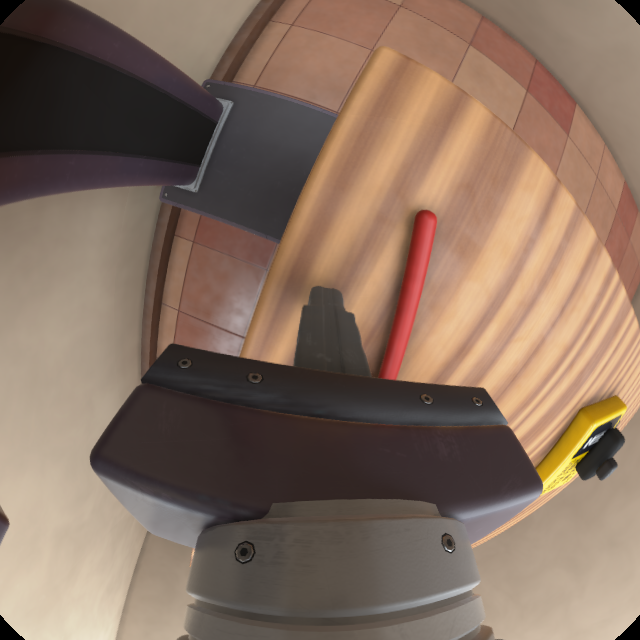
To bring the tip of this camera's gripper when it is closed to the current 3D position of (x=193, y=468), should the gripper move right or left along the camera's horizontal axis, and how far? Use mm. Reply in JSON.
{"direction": "left", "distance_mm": 26}

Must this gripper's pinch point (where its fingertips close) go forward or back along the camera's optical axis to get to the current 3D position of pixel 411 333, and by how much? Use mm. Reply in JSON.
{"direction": "forward", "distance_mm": 28}

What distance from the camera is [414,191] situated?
0.163 m

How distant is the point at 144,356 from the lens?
1055mm

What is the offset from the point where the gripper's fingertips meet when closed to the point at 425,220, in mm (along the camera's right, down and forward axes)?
(68, -55, -27)

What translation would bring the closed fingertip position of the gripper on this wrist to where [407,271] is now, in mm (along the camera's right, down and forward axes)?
(60, -23, -7)

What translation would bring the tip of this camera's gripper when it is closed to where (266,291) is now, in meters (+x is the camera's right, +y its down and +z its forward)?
(-0.044, -0.010, 0.013)

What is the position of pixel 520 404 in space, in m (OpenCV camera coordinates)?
(0.264, 0.111, 0.263)

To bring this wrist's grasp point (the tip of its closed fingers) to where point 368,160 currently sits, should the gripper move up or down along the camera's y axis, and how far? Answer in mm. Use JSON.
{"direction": "up", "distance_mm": 97}

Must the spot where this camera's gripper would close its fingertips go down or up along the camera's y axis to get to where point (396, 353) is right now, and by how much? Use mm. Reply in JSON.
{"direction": "down", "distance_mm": 39}

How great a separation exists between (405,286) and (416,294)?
1.0cm

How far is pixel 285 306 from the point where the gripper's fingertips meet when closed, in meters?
0.035

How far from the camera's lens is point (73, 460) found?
553mm

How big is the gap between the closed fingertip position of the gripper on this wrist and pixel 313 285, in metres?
0.019

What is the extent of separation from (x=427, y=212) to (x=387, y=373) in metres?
0.132

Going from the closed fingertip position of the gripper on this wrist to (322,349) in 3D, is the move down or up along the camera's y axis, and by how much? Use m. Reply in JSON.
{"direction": "down", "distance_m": 0.024}

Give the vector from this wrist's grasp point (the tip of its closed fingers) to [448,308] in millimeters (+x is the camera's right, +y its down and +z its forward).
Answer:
(106, 2, 18)

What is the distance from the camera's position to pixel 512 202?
160 mm

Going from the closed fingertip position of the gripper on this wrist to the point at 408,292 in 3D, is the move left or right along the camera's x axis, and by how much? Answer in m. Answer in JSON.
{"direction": "right", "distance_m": 0.061}
